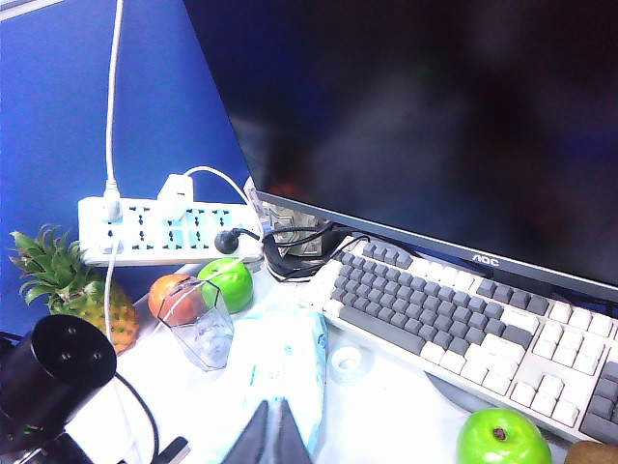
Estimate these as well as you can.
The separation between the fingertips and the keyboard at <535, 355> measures 44 centimetres.
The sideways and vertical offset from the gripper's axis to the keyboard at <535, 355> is 23 centimetres right and 26 centimetres down.
